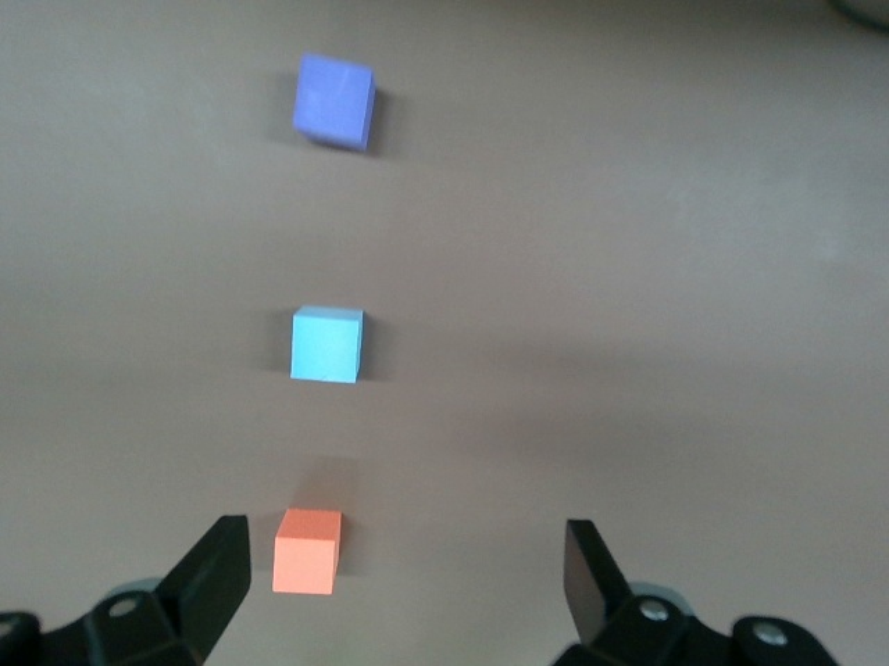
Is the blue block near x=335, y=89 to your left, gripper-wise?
Yes
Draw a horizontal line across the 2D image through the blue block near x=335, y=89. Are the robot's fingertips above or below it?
In the 2D image, the robot's fingertips are below the blue block near x=335, y=89.
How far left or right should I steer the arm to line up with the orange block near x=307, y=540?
Laterally, the orange block near x=307, y=540 lies away from the gripper tips by 12.9 cm left.
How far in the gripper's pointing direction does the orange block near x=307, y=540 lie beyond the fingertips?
The gripper's remaining advance to be level with the orange block near x=307, y=540 is 36.5 cm.
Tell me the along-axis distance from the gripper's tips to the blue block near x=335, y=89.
In the gripper's forward direction, the gap from the tips to the blue block near x=335, y=89 measures 32.4 cm.
